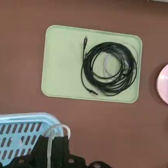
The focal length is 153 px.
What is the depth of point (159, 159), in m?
0.613
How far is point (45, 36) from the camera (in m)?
0.565
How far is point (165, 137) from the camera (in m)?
0.615
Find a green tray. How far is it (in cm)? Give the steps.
Position in the image: (61, 62)
Opposite edges: (43, 60), (140, 68)
Span in the image = sqrt((140 - 43)**2 + (68 - 60)**2) = 97 px
True span ~ 38.2 cm
Distance = focal length * true span / span in the image = 153 * 38.2 / 97 = 60.3 cm
